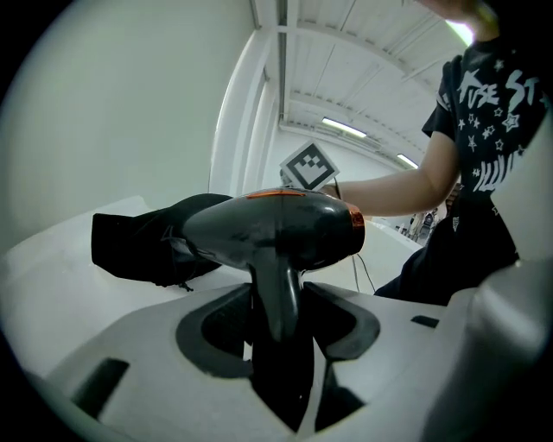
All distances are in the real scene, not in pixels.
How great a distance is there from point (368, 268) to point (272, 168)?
3.69 meters

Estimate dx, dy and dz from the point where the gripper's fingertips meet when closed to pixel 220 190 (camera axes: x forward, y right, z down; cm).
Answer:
(100.1, -50.3, -31.8)

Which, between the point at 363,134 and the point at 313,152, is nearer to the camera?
the point at 313,152

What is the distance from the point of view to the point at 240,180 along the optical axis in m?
1.83

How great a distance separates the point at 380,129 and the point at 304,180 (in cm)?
388.5

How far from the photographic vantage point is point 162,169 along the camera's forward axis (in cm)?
50.6

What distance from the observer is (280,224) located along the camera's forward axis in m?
0.10

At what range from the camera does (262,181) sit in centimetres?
284.1

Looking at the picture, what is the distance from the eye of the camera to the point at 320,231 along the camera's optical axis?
9.6 cm

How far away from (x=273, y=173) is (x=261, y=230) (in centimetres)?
425.7

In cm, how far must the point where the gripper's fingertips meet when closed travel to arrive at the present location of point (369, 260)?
275.1

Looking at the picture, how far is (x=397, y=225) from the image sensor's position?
10.746 ft

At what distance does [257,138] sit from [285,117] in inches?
87.49

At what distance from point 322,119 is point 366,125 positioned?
42.13 inches

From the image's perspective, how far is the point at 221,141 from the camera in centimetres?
96.8

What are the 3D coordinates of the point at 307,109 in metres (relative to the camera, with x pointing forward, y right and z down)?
(2.657, 0.787, -2.781)

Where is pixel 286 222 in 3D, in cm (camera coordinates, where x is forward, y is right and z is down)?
(9.6, 0.8, 0.2)

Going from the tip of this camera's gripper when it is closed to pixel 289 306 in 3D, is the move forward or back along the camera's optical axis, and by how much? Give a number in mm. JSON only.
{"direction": "back", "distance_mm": 27}

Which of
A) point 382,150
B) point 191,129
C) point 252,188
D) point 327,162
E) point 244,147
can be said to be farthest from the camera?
point 382,150

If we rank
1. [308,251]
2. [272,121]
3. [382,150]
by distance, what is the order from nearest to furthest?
[308,251], [272,121], [382,150]

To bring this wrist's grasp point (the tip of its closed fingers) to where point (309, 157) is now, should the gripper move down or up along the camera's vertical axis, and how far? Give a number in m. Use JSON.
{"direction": "up", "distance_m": 0.146}

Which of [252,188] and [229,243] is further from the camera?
[252,188]

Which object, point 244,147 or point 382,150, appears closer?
point 244,147

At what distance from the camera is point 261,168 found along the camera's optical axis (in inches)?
108.25

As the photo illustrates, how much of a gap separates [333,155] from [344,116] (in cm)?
154.3

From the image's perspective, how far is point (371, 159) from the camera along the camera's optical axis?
12.240ft

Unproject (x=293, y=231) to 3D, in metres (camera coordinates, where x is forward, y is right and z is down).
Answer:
(0.095, 0.013, 0.009)
